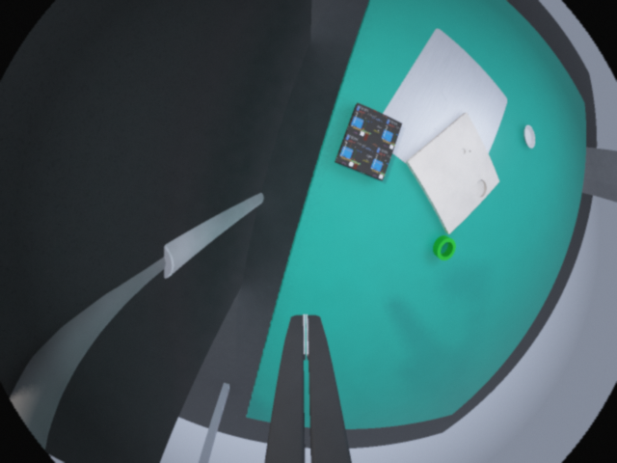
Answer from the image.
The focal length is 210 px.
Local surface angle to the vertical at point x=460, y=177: 90 deg
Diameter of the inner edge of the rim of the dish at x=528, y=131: 2.2 in
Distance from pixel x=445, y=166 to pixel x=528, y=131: 13.7 in
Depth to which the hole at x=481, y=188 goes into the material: 0.3 in
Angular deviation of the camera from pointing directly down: 16 deg
